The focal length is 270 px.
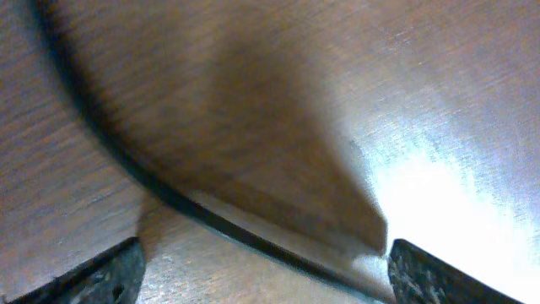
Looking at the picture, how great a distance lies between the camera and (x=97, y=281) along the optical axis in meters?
0.070

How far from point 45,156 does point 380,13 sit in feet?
0.366

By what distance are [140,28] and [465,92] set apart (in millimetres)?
100

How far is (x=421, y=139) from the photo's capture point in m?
0.089

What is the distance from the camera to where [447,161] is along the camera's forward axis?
9.2 centimetres

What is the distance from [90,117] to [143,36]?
0.030 metres

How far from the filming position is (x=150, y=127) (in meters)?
0.085

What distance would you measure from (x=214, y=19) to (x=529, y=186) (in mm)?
120

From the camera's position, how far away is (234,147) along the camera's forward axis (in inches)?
3.46

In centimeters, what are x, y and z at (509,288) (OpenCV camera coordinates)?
(9.7, 5.5, 10.9)

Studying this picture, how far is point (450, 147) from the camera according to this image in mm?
90

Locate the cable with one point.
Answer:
(212,214)

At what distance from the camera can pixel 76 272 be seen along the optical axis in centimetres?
6.7

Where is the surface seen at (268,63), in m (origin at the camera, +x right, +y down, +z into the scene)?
(0.000, -0.026, 0.081)

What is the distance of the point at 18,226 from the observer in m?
0.094
